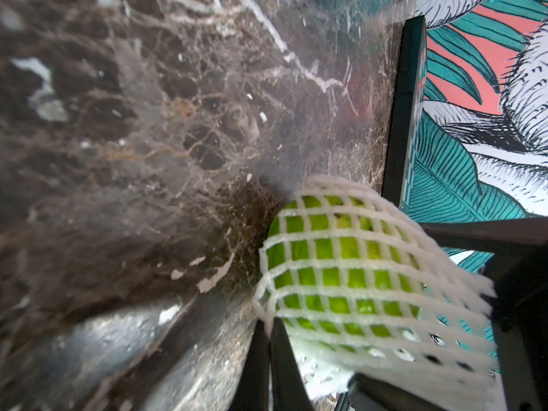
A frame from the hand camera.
Operator: I'm wondering how far the surface at column 156, row 373 is from the fruit at pixel column 344, row 271.
[A] 3.5 centimetres
[B] 7.5 centimetres
[C] 16.1 centimetres
Robot: B
Operator: Would you say the surface at column 126, row 257 is behind the surface at column 325, row 238, depth-wise, from the camera's view?
[A] No
[B] Yes
Robot: A
Operator: Measure how far the surface at column 453, row 218 and the surface at column 174, row 264 are from each other.
[A] 66.5 centimetres
[B] 33.3 centimetres
Robot: A
Operator: Is the surface at column 156, row 373 further back in the scene than the surface at column 536, row 21?
[A] No
[B] Yes
Robot: A
Operator: Camera-to-surface at column 174, row 264 range?
[A] 11.5 centimetres
[B] 8.2 centimetres
[C] 5.8 centimetres
Robot: B
Operator: Not the pixel distance, the real one: how far is the surface at column 536, row 21 from the surface at column 325, row 238?
[A] 139.1 centimetres
[B] 29.8 centimetres
[C] 64.4 centimetres
[D] 300.2 centimetres
Robot: C
Operator: How far from the camera would you say the fruit at pixel column 344, row 271 is?
[A] 1.9 centimetres
[B] 8.8 centimetres
[C] 4.1 centimetres
Robot: B
Operator: Not the pixel distance, the real one: how far is the surface at column 132, row 38 from the surface at column 126, row 257?
[A] 5.9 centimetres
[B] 8.5 centimetres
Robot: A
